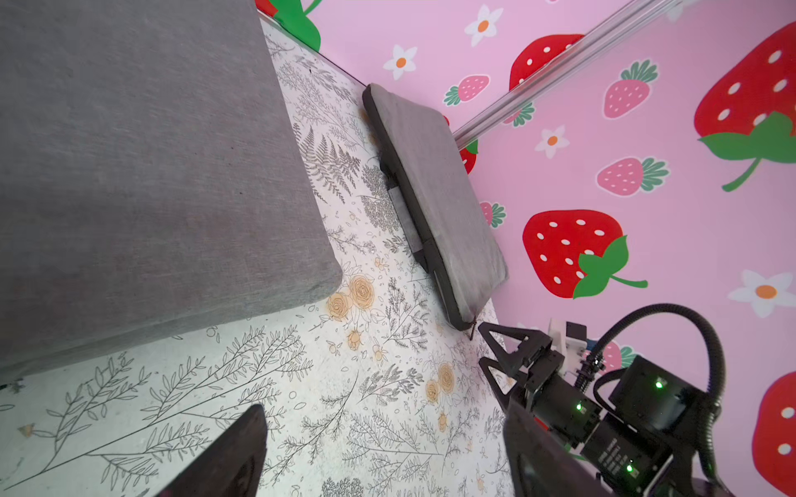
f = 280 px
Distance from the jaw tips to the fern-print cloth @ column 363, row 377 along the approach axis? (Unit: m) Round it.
0.14 metres

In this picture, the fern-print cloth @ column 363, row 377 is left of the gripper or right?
Left

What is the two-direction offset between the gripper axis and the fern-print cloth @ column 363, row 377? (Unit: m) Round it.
Left by 0.03 metres / down by 0.15 metres

